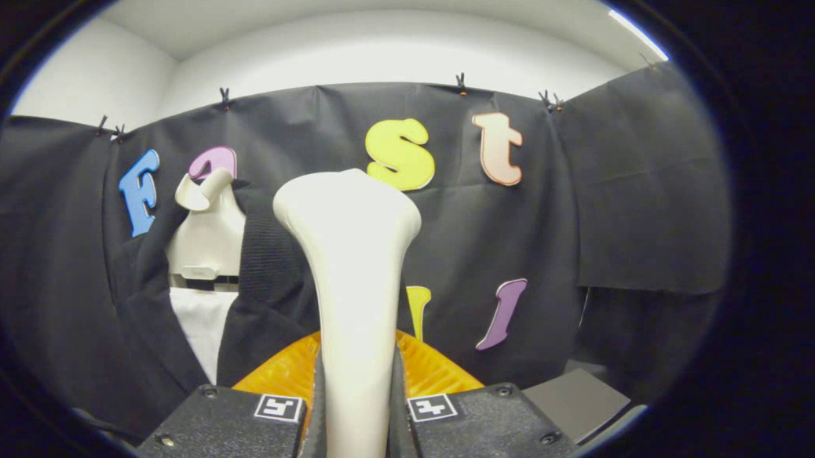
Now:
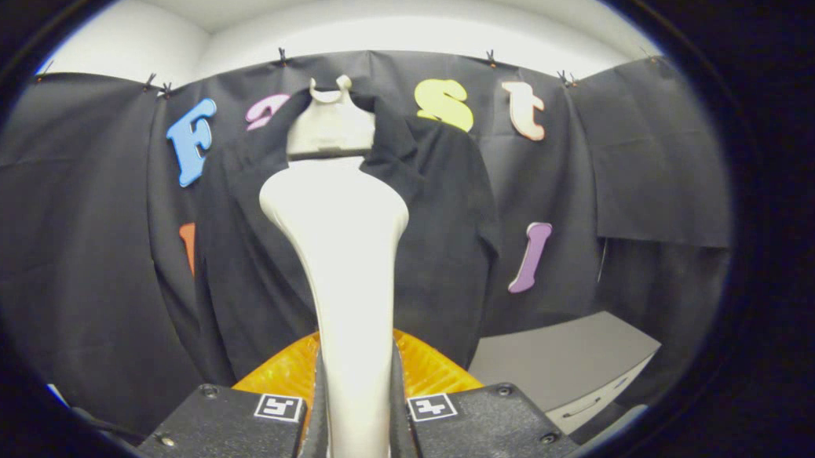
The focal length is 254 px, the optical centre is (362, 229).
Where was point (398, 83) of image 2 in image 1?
[347, 128]
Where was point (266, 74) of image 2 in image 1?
[209, 120]
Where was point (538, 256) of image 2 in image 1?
[510, 313]
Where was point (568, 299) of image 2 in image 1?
[545, 350]
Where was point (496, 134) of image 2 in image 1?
[462, 183]
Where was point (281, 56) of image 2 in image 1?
[223, 97]
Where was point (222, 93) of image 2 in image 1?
[167, 143]
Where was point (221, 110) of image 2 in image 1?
[165, 163]
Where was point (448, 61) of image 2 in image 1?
[409, 93]
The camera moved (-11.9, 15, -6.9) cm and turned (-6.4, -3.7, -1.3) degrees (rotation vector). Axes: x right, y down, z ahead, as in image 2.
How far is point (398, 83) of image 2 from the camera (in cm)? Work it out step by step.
Same point in image 1: (347, 128)
Lens distortion: too large to triangulate
Depth ≈ 72.3 cm
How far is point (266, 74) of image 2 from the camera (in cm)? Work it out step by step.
Same point in image 1: (209, 120)
Lens distortion: too large to triangulate
Depth ≈ 74.1 cm
